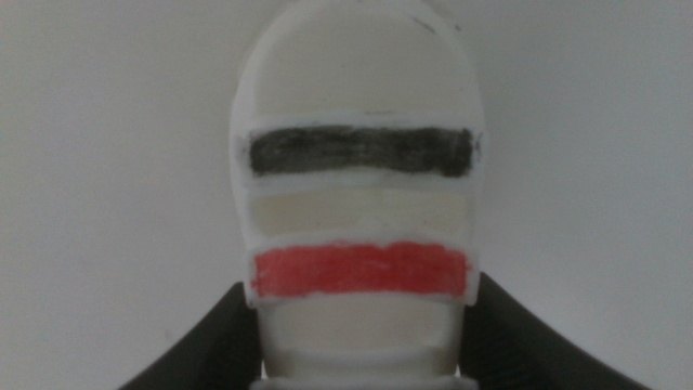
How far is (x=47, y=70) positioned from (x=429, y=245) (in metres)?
0.10

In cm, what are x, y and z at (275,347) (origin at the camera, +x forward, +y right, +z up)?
(9.3, -1.3, -2.9)

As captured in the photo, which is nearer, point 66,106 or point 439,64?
point 439,64

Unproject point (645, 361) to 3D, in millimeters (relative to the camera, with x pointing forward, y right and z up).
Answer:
(151, 92, -51)

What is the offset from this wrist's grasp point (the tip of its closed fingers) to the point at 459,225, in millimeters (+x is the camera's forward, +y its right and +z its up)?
(11, 26, 23)

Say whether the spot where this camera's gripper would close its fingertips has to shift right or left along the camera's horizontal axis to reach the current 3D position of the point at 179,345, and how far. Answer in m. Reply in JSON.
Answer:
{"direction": "left", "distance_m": 0.034}

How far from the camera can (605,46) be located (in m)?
0.12

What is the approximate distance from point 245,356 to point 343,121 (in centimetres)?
5.3

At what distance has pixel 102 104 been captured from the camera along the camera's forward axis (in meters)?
0.12

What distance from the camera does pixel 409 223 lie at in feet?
0.29

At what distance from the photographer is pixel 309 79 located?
3.51 inches

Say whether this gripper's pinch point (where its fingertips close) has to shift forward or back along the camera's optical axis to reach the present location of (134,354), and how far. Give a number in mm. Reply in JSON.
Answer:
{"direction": "forward", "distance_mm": 26}

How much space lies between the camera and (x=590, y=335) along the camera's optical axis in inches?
5.81

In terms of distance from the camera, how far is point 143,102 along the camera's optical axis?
0.12 m

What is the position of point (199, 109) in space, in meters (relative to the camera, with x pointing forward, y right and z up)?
(0.122, -0.036, 0.021)

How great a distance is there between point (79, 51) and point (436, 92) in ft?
0.28

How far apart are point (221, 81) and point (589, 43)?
9.1 centimetres

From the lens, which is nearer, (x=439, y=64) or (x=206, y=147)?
(x=439, y=64)

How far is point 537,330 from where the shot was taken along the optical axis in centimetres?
9.1

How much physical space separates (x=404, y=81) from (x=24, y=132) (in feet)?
0.32

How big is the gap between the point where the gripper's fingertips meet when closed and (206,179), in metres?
0.06

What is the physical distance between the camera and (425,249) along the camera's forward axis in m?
0.09

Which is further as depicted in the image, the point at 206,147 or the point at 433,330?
the point at 206,147

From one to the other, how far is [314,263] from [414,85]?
0.122 ft

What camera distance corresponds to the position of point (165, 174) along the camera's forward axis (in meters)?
0.13
